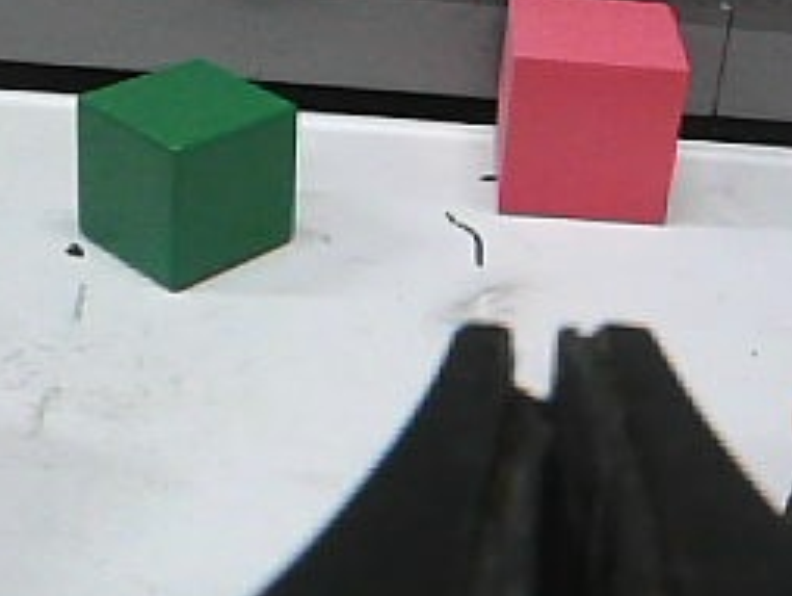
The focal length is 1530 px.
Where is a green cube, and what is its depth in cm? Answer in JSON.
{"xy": [182, 148], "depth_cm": 44.1}
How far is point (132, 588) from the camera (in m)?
0.35
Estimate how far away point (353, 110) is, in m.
0.59
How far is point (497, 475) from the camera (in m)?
0.10
